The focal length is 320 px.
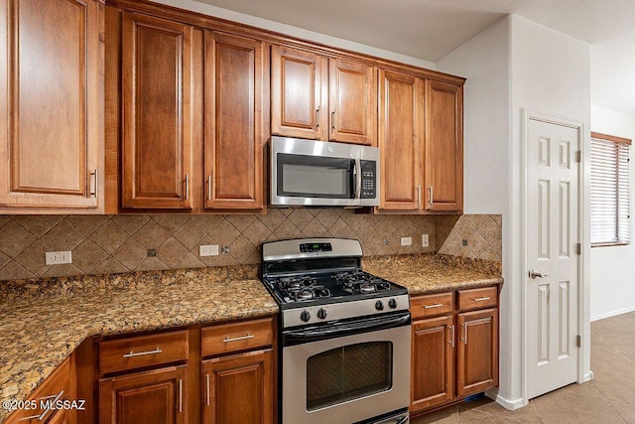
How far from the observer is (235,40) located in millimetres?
1923

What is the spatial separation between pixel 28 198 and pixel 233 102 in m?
1.10

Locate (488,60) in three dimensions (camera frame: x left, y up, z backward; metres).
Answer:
(-1.33, 1.18, -2.46)

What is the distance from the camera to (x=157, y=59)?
1.76m

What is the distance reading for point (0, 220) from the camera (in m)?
1.72

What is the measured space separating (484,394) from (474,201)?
4.90 ft

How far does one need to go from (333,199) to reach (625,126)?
4855mm

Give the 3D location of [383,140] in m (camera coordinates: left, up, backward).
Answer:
(-0.49, 0.53, -2.35)

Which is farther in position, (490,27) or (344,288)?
(490,27)

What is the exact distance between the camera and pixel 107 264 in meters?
1.94

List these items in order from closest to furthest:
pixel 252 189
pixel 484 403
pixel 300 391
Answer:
1. pixel 300 391
2. pixel 252 189
3. pixel 484 403

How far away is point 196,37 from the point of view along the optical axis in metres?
1.84

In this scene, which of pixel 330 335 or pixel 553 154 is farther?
pixel 553 154

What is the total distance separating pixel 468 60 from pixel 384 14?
872 millimetres

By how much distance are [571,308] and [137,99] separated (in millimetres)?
3419

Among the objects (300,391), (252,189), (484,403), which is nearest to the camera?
(300,391)

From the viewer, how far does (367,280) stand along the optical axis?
217cm

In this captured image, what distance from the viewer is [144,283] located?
1999mm

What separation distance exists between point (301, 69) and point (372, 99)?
0.57 m

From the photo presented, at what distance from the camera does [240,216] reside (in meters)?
2.27

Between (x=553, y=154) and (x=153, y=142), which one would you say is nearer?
(x=153, y=142)

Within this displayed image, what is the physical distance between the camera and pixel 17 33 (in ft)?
4.15

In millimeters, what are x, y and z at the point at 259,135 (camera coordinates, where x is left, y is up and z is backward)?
(365, 481, -1994)
